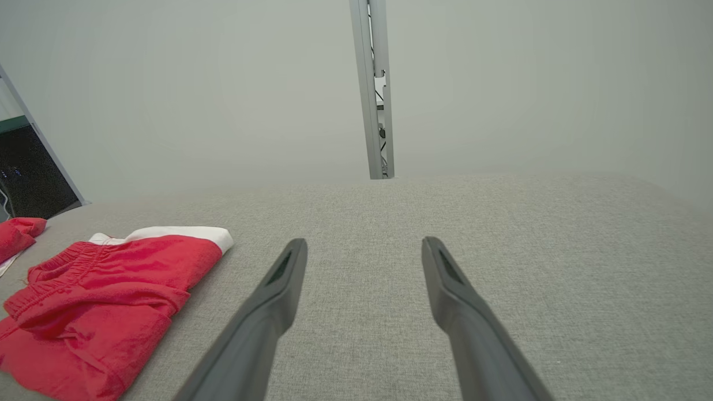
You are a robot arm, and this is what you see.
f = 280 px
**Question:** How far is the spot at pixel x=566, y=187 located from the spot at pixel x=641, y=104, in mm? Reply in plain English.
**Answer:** That's roughly 450 mm.

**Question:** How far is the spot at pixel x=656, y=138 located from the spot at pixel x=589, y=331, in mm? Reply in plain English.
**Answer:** That's roughly 725 mm.

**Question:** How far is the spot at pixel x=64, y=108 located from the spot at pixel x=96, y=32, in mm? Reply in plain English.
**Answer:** That's roughly 263 mm.

